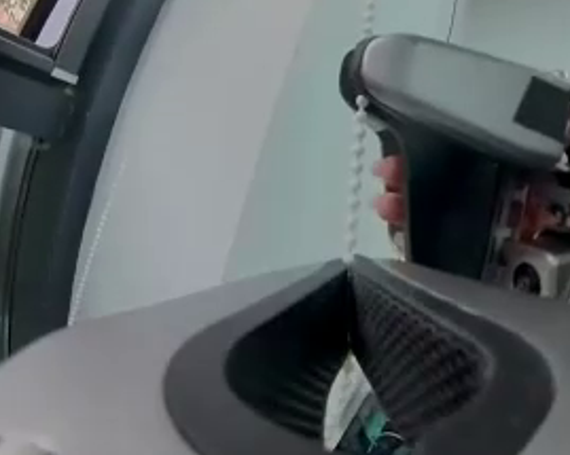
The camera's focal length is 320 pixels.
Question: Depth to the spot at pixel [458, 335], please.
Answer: 6.7 centimetres.

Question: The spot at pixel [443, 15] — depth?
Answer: Depth: 65.9 centimetres.

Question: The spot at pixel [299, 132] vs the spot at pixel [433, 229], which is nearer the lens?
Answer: I'd say the spot at pixel [433, 229].

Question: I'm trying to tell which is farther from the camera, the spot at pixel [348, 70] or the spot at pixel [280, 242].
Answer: My answer is the spot at pixel [280, 242].

